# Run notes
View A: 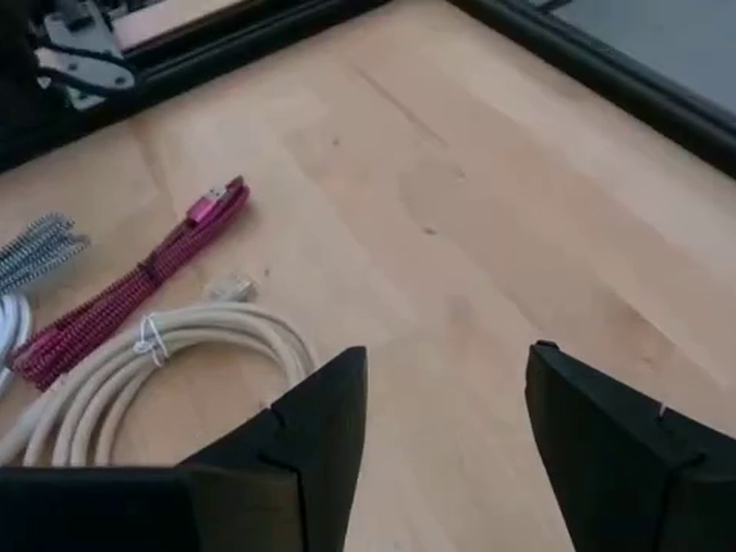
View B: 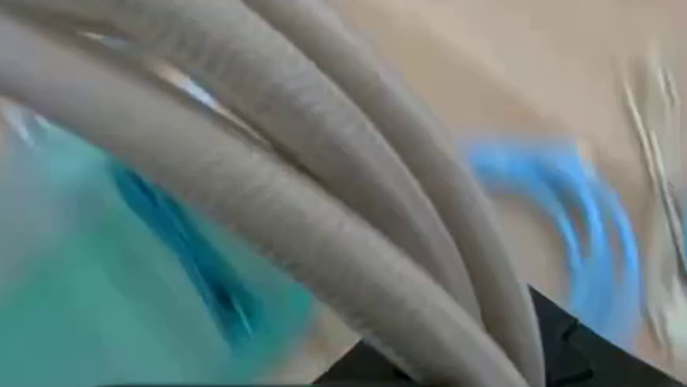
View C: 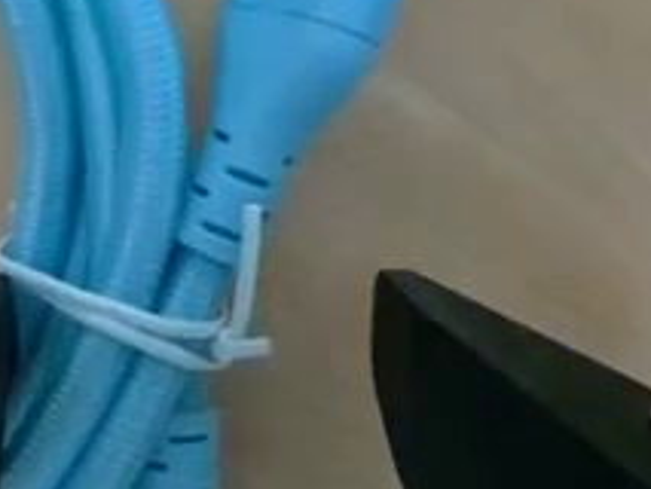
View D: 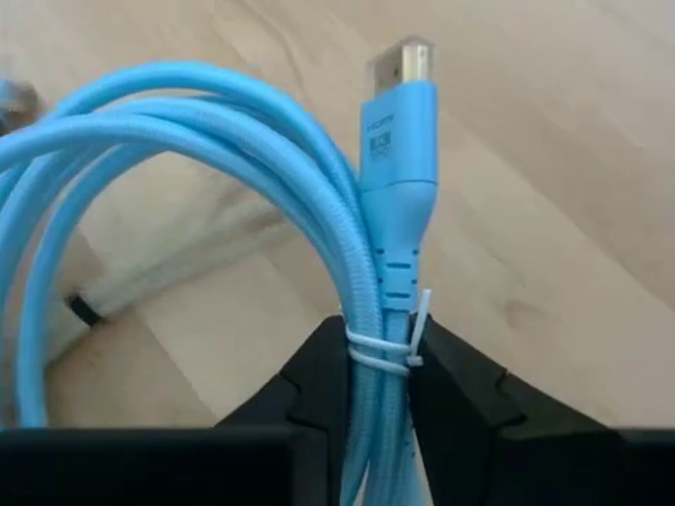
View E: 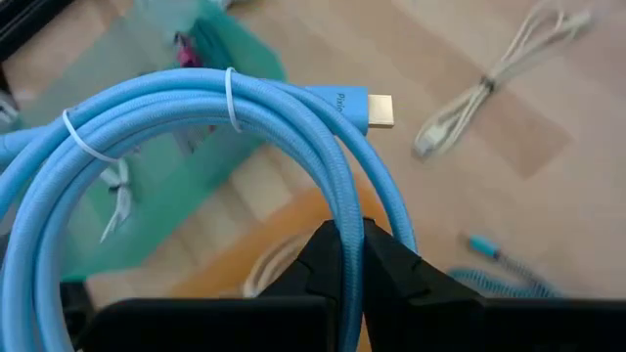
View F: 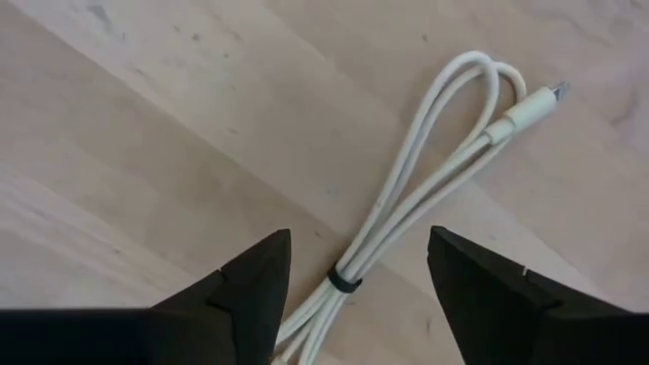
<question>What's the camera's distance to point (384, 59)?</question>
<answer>11.1cm</answer>
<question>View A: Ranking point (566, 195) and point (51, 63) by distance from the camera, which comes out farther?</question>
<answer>Point (51, 63)</answer>
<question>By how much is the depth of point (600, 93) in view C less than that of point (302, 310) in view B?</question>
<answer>16.9cm</answer>
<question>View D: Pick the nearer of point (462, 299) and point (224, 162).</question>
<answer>Point (224, 162)</answer>
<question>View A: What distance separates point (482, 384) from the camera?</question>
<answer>23.8cm</answer>
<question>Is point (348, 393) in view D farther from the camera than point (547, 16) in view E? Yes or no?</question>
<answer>No</answer>
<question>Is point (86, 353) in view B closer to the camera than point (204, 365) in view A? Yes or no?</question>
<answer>No</answer>
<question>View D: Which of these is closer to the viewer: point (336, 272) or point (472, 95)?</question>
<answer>Point (336, 272)</answer>
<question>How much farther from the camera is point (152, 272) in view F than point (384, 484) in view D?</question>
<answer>3.6cm</answer>
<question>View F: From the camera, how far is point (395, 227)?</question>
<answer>13.1cm</answer>
